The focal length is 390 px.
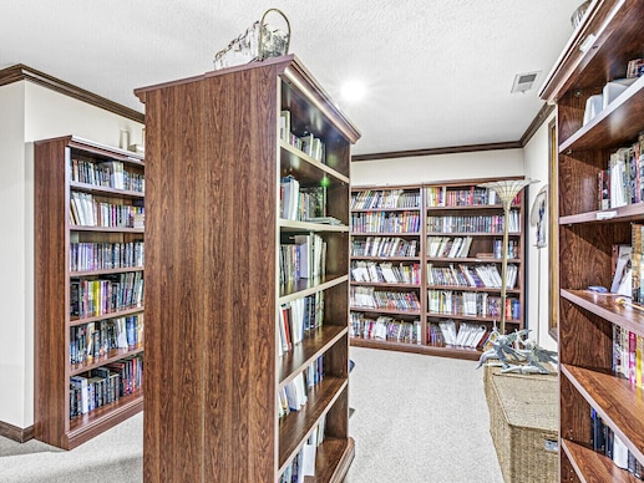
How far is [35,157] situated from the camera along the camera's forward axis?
2444mm

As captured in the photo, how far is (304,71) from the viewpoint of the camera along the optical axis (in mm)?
1413

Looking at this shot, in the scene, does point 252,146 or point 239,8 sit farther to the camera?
point 239,8

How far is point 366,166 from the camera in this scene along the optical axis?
5.06 metres

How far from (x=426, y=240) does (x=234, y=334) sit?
11.5 ft

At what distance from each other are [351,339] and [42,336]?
3201 mm

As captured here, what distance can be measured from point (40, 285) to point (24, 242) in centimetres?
31

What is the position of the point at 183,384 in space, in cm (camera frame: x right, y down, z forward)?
(-51, 53, 142)

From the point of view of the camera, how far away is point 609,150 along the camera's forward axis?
4.74ft

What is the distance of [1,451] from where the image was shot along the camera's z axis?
7.47 feet

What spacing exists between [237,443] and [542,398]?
69.3 inches

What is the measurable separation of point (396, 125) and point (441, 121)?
39cm

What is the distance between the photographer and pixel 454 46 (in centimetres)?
219

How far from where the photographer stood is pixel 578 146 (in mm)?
1410

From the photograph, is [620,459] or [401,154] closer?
[620,459]

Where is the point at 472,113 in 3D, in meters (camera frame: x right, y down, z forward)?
(1.27, -1.08, 3.38)

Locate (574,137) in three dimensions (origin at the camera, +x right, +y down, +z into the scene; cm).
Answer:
(83, -34, 134)

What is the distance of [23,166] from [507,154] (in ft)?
14.6

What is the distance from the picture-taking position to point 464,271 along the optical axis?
439 centimetres

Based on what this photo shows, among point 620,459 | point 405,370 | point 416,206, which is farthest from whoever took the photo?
point 416,206

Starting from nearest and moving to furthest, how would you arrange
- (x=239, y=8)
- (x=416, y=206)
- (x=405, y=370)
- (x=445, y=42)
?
(x=239, y=8) < (x=445, y=42) < (x=405, y=370) < (x=416, y=206)

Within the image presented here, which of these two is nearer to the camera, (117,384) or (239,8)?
(239,8)

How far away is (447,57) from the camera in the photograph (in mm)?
2328
